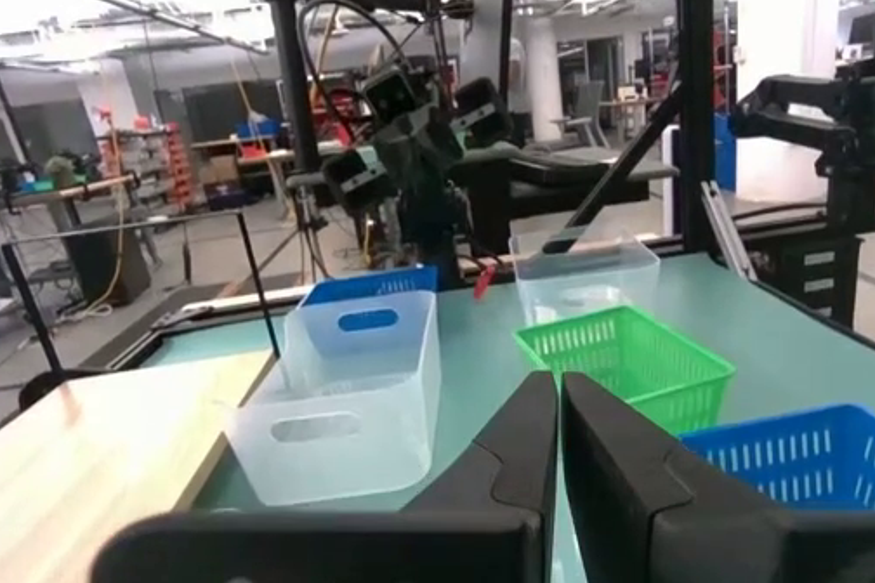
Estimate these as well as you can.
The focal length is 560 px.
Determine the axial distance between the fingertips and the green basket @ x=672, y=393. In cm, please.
25.8 centimetres
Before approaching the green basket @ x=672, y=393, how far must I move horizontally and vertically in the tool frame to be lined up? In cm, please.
right 10.8 centimetres and down 14.7 centimetres
